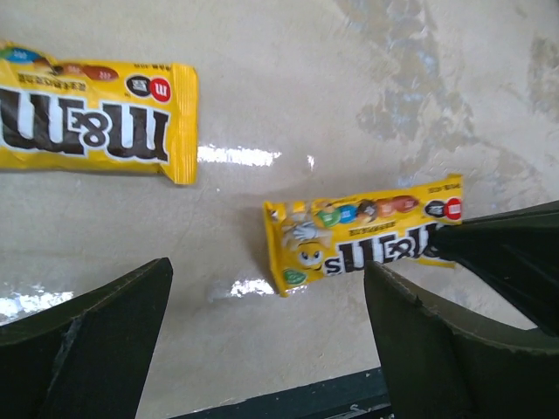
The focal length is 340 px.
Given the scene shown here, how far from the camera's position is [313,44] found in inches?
8.97

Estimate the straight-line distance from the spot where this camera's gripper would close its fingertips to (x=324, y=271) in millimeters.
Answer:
58

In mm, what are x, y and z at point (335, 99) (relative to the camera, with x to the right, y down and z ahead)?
(35, -78, 236)

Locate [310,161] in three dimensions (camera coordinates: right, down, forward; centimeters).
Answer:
(1.7, -3.4, 22.8)

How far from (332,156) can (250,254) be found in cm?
8.8

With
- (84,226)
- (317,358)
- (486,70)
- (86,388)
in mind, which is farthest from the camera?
(486,70)

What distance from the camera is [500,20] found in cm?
31.3

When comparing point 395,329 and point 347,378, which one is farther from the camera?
point 347,378

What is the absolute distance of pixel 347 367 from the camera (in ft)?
0.799

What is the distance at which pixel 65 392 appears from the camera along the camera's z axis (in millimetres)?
75

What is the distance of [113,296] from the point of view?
0.099 m

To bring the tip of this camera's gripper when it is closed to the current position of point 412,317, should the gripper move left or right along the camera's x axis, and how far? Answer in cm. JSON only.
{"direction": "right", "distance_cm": 4.4}

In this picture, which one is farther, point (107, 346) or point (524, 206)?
point (524, 206)

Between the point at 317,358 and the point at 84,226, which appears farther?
the point at 317,358

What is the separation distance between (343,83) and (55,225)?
0.197 metres

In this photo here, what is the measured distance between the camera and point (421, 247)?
19.6 centimetres

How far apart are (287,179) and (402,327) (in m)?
0.136

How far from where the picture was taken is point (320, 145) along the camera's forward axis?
231 millimetres

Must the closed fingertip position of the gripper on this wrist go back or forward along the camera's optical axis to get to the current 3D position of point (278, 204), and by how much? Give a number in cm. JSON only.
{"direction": "forward", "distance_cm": 4.7}

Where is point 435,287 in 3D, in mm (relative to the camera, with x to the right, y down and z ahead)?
(125, 62, 281)

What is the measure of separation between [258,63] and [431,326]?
0.184 m

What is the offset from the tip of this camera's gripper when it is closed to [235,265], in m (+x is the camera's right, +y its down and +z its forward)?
(-0.022, 0.008, 0.058)

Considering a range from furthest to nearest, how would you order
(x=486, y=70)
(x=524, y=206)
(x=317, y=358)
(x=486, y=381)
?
(x=524, y=206)
(x=486, y=70)
(x=317, y=358)
(x=486, y=381)

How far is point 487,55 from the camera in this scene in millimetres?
305

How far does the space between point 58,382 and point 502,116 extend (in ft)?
1.222

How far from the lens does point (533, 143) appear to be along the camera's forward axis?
0.337 m

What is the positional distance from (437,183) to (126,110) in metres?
0.166
